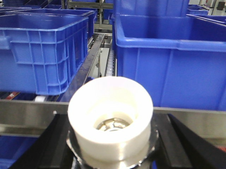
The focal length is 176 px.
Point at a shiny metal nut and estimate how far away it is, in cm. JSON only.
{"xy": [113, 124], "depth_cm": 10.0}
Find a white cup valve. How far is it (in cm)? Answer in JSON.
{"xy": [110, 106], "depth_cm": 10.8}
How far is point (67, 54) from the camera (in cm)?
45.5
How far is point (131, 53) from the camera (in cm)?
35.8
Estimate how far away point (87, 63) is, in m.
0.694
